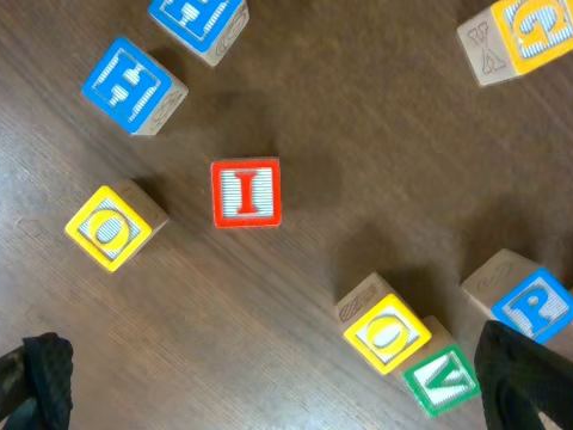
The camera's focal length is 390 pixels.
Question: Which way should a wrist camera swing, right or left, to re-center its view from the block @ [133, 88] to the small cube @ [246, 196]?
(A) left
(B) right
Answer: (B) right

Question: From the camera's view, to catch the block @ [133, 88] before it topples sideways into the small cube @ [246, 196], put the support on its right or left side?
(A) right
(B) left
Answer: (A) right

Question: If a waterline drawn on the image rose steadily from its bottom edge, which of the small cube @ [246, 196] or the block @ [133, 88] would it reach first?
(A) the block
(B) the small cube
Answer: (B) the small cube

